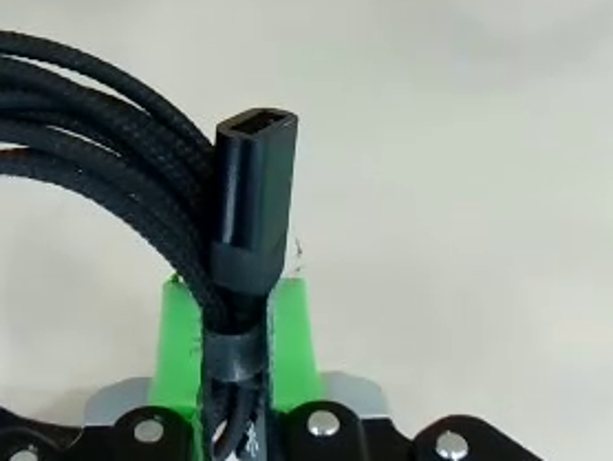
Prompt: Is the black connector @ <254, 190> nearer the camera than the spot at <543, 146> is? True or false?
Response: True.

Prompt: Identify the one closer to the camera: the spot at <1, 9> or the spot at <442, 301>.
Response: spot at <1, 9>

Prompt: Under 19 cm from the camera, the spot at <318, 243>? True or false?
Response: False.

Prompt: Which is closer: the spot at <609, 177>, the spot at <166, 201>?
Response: spot at <166, 201>

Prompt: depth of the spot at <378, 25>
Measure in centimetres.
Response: 34.7

